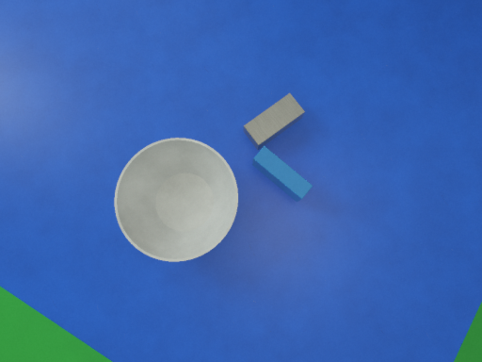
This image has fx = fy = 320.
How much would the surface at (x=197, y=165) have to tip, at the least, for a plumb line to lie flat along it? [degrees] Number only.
38
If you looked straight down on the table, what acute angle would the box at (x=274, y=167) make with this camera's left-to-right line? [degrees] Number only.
41
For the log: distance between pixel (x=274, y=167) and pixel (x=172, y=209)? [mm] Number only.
175
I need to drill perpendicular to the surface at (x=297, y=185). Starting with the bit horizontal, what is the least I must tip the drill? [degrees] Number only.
89
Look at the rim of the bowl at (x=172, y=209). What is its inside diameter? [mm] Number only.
167
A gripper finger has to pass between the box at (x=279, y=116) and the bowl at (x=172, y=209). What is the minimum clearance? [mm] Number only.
66
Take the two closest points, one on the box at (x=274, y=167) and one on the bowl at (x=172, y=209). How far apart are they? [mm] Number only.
41
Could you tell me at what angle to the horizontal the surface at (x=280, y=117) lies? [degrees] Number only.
0
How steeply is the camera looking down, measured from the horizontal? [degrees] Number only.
81
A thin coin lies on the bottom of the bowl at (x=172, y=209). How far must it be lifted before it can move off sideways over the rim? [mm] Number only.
63
